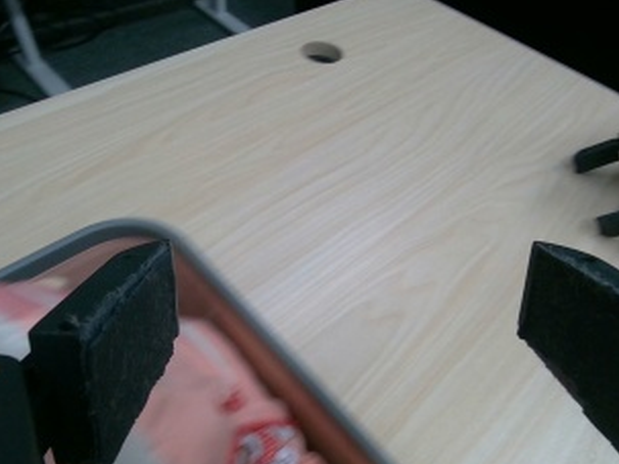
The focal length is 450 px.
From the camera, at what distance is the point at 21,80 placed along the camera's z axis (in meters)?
1.433

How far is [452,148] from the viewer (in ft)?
1.438

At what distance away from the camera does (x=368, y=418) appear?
0.265 metres

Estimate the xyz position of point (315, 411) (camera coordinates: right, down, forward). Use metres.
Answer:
(0.003, 0.076, 0.186)

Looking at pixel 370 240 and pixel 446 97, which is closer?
pixel 370 240

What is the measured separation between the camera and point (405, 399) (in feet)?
0.901

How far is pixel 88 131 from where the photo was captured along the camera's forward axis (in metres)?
0.390

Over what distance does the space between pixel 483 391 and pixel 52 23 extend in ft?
6.153

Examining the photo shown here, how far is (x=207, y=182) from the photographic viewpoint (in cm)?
37.0

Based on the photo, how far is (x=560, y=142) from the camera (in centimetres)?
46.6

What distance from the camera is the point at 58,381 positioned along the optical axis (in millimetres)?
64

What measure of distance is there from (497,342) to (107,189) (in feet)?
1.035

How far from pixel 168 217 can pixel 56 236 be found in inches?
3.10

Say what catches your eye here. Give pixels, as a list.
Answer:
- cloth [225,399]

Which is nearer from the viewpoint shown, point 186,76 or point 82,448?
point 82,448

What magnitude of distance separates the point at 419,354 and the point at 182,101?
0.318 metres

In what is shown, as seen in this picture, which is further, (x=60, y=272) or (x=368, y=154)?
(x=368, y=154)

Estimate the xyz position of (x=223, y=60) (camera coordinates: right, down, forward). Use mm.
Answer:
(-93, -187, 484)
